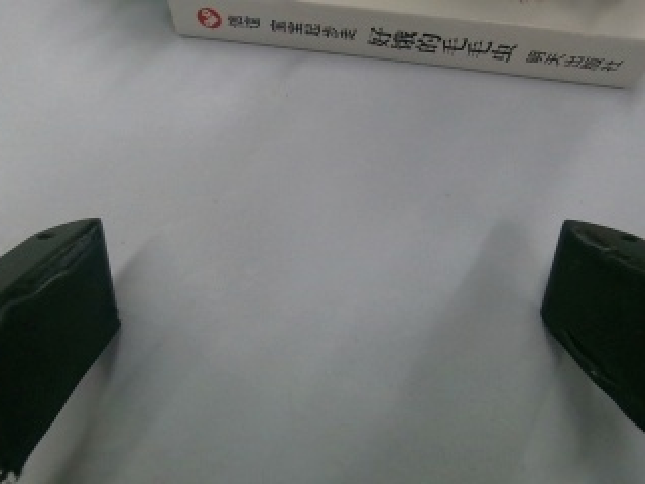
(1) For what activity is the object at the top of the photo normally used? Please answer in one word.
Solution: Reading
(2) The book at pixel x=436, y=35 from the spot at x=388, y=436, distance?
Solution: Approximately 9.8 cm.
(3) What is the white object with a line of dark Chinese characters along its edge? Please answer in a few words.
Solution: A white book
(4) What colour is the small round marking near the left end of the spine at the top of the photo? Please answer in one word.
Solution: Red
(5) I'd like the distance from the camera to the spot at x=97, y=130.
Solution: It's 11.0 cm away.
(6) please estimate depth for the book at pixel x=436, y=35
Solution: It's about 11.5 cm away.
